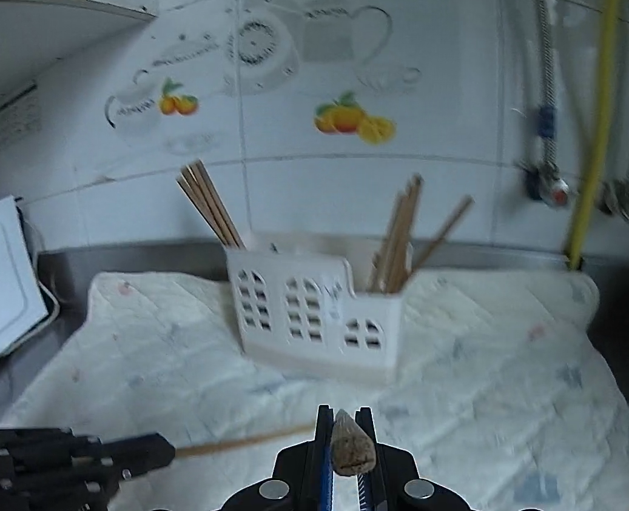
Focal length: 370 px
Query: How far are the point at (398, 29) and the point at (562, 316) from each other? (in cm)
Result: Best guess: 43.2 centimetres.
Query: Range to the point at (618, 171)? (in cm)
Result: 36.0 centimetres.
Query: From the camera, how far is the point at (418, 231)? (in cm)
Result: It's about 47.6 centimetres away.
